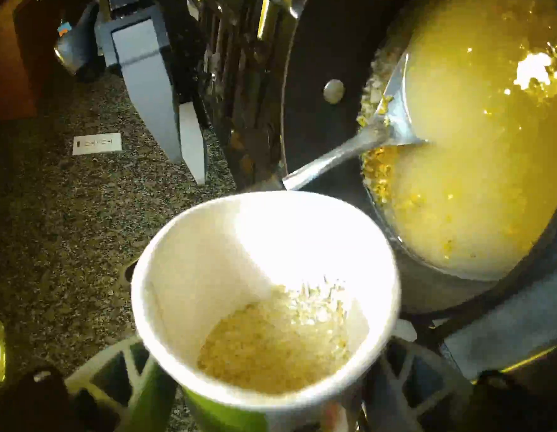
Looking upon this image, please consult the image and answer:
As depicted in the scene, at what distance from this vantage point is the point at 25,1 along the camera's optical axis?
591mm

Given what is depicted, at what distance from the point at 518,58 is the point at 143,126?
814 mm

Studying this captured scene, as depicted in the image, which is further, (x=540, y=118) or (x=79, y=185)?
(x=79, y=185)

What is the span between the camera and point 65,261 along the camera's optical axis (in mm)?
489

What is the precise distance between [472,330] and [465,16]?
0.19 metres

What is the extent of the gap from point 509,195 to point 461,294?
0.05m

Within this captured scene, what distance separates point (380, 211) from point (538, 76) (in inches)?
4.21

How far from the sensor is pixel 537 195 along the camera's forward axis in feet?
0.36

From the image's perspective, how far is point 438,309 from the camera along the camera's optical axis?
9.9 centimetres

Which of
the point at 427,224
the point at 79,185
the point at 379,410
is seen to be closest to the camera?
the point at 379,410

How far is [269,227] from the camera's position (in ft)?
0.41

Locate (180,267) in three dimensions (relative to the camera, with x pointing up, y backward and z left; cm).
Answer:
(-1.6, -9.7, 3.2)

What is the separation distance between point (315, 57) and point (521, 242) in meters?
0.13

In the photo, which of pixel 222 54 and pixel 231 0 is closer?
pixel 231 0

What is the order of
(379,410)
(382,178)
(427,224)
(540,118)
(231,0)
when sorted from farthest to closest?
1. (231,0)
2. (382,178)
3. (427,224)
4. (540,118)
5. (379,410)

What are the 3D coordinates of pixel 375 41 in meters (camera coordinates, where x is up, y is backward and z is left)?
(0.099, -0.170, -0.055)

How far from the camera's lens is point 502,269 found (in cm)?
12.3

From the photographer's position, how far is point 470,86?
131 millimetres

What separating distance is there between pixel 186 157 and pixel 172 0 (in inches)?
4.96

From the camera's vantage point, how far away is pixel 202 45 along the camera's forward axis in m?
0.24

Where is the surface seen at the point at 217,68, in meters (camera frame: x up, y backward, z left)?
(0.315, -0.648, 0.127)

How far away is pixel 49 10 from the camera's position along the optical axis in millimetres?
774
